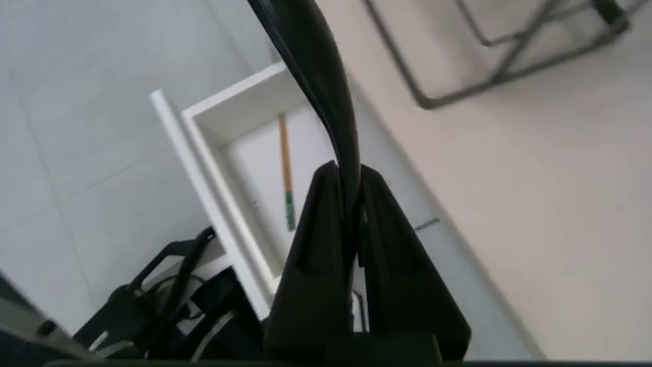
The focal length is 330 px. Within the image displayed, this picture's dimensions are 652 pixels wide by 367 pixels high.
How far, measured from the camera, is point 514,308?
0.19m

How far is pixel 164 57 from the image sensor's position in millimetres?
1117

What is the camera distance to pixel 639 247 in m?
0.20

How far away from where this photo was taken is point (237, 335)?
2.476ft

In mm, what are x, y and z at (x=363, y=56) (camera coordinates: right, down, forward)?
(29, -91, 235)

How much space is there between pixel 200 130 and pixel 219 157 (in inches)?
2.87

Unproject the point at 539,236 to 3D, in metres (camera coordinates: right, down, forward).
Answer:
(0.132, 0.031, 0.200)

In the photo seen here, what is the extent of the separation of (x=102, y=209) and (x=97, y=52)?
55.8 cm

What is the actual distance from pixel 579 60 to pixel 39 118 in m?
1.46

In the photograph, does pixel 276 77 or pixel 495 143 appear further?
pixel 276 77

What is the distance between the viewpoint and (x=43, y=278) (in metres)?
1.02

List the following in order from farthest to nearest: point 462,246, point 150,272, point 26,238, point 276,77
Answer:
point 26,238
point 150,272
point 276,77
point 462,246

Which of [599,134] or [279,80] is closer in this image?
[599,134]

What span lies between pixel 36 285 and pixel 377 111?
4.181ft

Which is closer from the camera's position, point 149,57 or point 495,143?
point 495,143

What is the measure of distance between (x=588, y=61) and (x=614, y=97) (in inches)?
1.22

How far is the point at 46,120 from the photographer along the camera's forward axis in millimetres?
1120

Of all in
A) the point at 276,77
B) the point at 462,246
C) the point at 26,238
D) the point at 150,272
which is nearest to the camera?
the point at 462,246

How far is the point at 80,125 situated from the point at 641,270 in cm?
137.3

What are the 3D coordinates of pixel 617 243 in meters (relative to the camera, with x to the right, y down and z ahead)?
(0.179, 0.036, 0.198)

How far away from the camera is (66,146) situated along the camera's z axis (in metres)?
1.09

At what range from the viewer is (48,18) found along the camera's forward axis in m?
1.20

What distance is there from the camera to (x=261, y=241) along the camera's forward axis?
549mm
